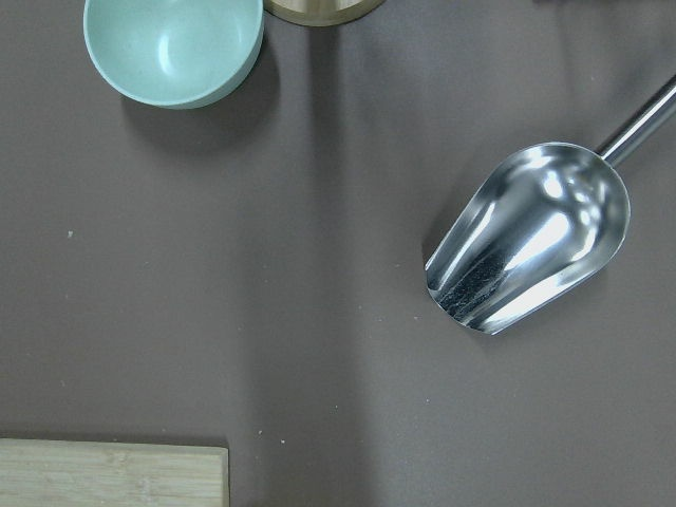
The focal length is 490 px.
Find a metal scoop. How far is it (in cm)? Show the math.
Location: (545, 222)
Opposite edges: (529, 147), (603, 265)
Size in the image = √((603 − 529)² + (265 − 147)²) = 139 px
Physical size ≈ 9.4 cm
Depth = focal length × physical size / size in the image = 490 × 9.4 / 139 = 33.1 cm
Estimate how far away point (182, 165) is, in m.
0.403
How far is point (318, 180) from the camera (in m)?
0.389
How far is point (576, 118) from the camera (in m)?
0.368
